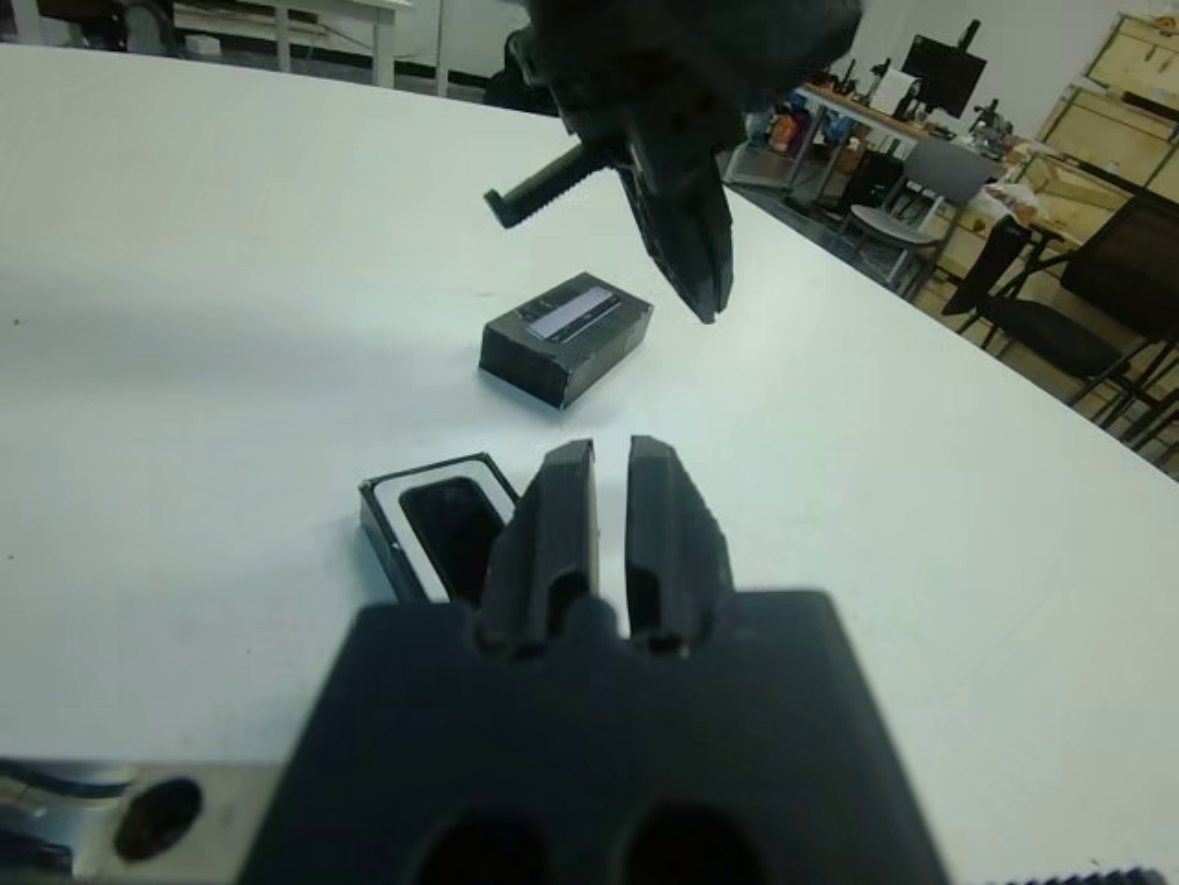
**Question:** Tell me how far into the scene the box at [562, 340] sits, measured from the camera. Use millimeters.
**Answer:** About 289 millimetres

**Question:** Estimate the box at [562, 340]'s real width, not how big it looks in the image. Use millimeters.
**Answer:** About 58 millimetres

